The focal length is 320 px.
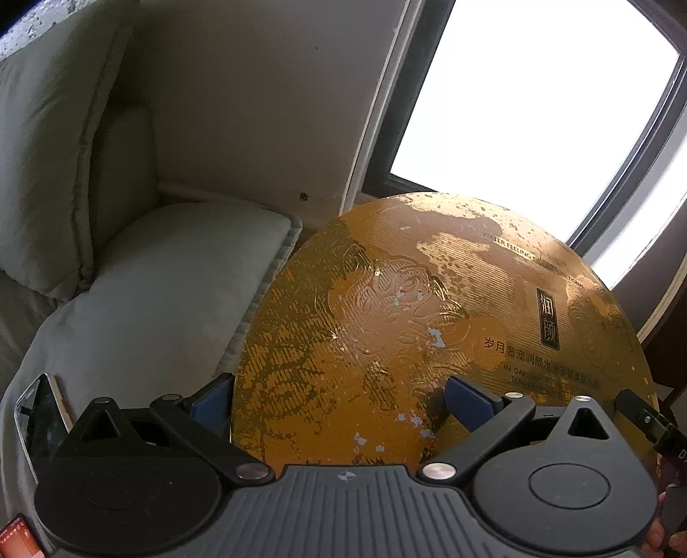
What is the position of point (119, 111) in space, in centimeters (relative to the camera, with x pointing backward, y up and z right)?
(-31.5, 27.8, -33.5)

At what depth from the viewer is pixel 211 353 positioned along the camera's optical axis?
28.3cm

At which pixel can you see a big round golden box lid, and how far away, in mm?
(408, 326), 148 mm

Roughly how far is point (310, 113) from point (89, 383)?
1.396ft

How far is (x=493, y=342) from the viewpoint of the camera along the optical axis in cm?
15.6

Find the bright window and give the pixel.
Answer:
(537,120)

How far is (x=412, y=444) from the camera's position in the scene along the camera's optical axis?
0.123m

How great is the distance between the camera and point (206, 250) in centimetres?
35.1

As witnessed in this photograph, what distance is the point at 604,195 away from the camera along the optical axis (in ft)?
1.457

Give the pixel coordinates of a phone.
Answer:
[39, 421]

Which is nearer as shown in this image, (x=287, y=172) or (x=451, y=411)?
(x=451, y=411)

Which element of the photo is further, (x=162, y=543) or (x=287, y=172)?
(x=287, y=172)

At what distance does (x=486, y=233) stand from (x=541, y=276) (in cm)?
5.0

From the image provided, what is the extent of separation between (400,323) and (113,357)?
10.92 inches

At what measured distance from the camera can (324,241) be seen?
0.164 meters

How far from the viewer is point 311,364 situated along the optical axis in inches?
5.13

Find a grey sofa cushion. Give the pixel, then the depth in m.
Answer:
[163, 283], 0.310 m

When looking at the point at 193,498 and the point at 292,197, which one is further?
the point at 292,197

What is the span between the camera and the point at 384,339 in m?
0.143

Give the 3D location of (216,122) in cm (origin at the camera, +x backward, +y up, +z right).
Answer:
(-41.1, 27.8, -20.6)

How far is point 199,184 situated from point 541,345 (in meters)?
0.544
